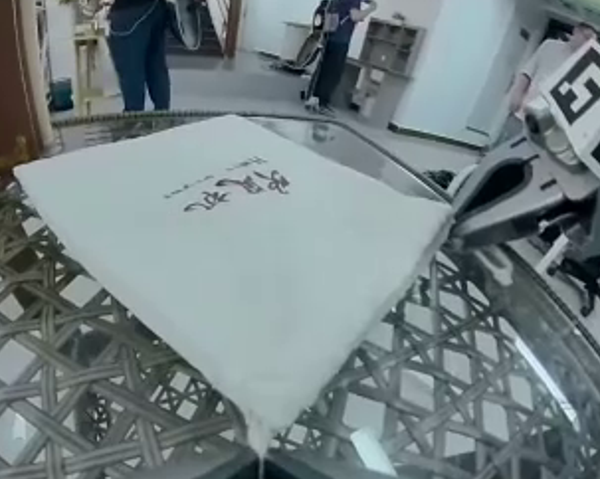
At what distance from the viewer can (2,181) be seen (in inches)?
8.22

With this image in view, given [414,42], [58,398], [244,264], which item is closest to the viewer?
[58,398]

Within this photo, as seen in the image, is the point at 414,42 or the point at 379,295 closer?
the point at 379,295

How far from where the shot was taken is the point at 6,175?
21.1 centimetres

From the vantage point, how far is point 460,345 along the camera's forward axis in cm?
18.0

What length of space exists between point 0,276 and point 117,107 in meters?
3.08

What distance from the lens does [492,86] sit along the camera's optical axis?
4137mm

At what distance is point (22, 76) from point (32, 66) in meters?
0.03

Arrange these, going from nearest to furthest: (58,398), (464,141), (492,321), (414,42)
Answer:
(58,398)
(492,321)
(414,42)
(464,141)

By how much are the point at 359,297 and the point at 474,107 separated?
5271 mm

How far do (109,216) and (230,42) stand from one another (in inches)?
228.50

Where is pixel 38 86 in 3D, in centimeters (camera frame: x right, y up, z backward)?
(-24.5, 16.6, -22.2)

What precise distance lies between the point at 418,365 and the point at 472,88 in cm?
506.9

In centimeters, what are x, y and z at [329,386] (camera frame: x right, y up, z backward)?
(1.6, -7.2, -13.5)

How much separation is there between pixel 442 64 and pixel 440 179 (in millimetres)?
2242

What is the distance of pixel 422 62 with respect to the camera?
11.221ft

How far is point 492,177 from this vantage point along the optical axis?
0.26 meters

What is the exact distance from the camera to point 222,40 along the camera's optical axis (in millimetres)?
4870

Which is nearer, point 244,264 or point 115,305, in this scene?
point 115,305

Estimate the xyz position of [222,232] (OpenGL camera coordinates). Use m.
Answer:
(-0.049, 0.005, -0.188)

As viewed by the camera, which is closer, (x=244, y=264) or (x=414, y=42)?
(x=244, y=264)

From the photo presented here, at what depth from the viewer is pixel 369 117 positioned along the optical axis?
3.81m

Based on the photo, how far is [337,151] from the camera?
1.384ft
